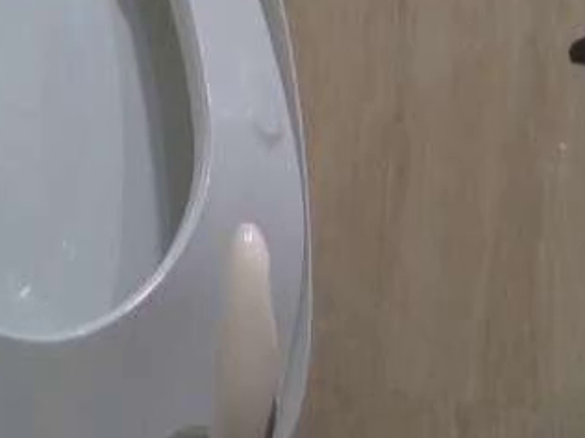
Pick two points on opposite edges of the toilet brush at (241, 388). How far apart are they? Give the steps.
True size ≈ 2.0 cm
Edge pixels: (215, 386), (278, 391)
Size in the image = √((278 - 215)² + (391 - 386)²) = 63 px
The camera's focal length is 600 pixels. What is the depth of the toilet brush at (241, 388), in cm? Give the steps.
Depth = focal length × true size / size in the image = 600 × 2.0 / 63 = 19.0 cm
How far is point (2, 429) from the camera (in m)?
0.266
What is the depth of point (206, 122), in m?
0.357
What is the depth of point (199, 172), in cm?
34.9
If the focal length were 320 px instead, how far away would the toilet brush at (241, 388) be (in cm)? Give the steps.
Depth = focal length × true size / size in the image = 320 × 2.0 / 63 = 10.2 cm
